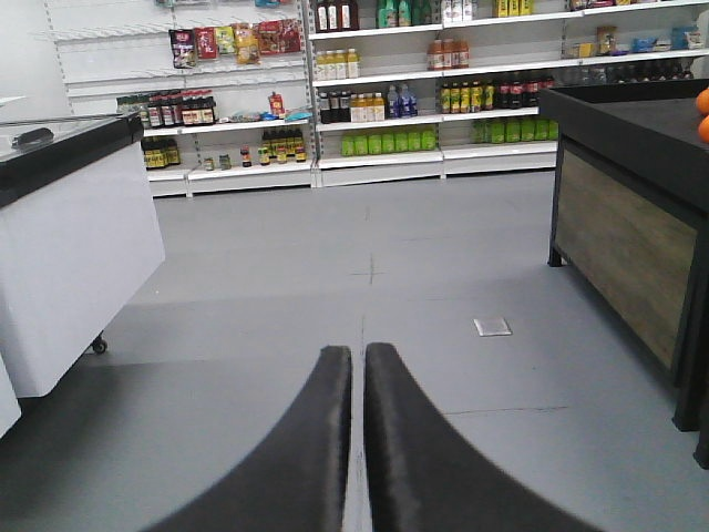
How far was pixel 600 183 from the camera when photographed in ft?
5.917

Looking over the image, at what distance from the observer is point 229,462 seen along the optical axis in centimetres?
144.5

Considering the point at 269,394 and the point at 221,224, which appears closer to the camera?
the point at 269,394

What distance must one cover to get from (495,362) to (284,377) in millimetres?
685

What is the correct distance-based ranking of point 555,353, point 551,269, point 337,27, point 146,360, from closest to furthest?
1. point 555,353
2. point 146,360
3. point 551,269
4. point 337,27

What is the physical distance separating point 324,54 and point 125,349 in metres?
2.457

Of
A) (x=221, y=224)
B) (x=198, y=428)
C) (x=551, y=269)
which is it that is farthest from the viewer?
(x=221, y=224)

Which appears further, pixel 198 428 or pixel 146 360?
pixel 146 360

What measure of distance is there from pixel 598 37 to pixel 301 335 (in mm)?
3220

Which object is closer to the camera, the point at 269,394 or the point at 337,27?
the point at 269,394

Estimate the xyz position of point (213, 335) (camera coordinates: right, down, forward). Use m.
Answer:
(-0.526, 0.327, 2.084)

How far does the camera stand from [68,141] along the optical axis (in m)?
1.373

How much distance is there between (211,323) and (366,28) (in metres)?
2.637

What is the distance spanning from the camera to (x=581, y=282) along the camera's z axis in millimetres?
2245

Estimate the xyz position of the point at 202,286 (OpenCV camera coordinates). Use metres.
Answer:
(-0.687, 0.171, 2.517)

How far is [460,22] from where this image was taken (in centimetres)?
363.3

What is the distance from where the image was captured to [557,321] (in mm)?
1977

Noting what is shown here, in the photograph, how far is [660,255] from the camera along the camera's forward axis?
144.5cm

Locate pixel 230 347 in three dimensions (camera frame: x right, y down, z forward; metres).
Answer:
(-0.438, 0.356, 1.987)

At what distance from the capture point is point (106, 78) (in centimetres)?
410.9

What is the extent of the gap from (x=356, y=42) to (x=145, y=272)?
277.6 centimetres

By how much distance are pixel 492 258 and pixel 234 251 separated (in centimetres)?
132.7

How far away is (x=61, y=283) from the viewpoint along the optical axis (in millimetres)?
1313
